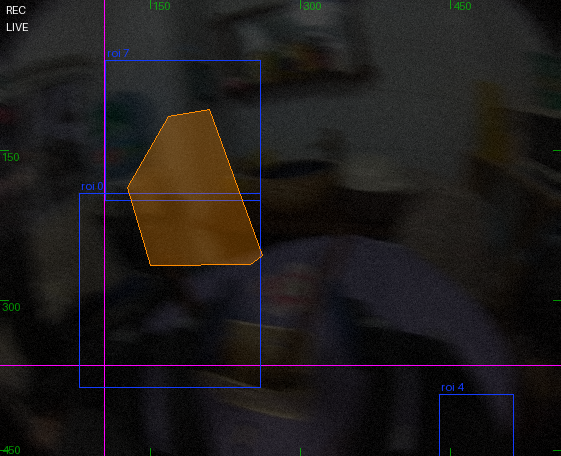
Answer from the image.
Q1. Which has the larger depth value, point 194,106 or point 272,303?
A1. The more distant is point 194,106.

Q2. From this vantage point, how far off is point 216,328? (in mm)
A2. I'd say 74 mm.

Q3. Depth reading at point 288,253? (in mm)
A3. Somewhere near 547 mm.

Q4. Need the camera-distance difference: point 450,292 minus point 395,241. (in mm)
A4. About -309 mm.

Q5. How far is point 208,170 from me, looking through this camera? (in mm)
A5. Somewhere near 948 mm.

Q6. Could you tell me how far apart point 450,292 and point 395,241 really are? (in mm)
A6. Best guess: 322 mm.

